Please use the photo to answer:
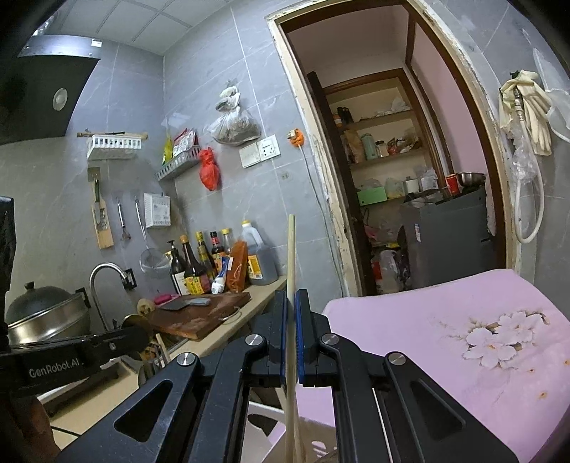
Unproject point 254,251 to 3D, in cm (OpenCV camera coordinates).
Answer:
(-11.8, 4.2, 80.9)

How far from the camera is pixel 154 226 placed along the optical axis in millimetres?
855

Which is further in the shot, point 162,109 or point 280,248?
point 162,109

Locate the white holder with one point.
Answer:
[264,420]

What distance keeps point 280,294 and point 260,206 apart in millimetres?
777

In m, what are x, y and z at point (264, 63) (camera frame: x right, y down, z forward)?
(-0.096, -0.771, 0.720)

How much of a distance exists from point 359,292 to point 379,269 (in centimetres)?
85.5

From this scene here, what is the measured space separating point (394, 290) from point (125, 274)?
169.9 centimetres

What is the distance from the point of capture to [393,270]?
1523mm

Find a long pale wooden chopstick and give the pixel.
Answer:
[291,256]

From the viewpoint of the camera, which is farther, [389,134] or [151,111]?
[389,134]

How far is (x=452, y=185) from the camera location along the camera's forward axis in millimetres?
946

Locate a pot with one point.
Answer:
(43, 313)

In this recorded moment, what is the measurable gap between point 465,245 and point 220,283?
1202mm

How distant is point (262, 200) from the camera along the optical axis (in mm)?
858

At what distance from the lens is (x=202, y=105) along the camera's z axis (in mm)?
880

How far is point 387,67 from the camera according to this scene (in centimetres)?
141.8

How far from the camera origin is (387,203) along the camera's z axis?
5.947ft

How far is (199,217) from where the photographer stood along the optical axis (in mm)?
1012
